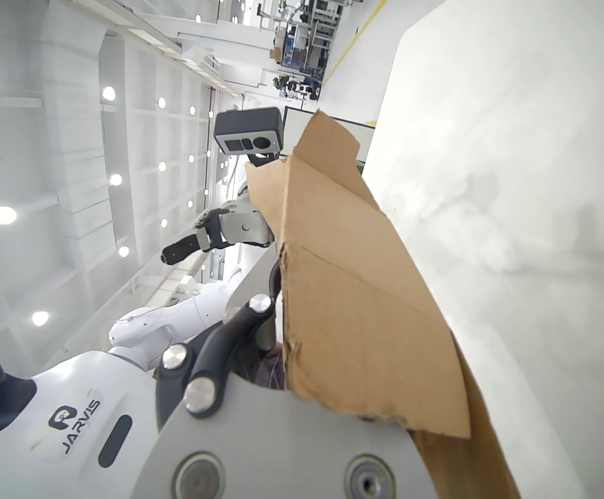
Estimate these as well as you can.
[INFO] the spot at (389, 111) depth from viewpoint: 18.8 inches
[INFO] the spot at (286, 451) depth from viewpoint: 1.9 inches
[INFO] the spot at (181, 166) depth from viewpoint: 254.6 inches
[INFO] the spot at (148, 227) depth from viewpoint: 217.8 inches
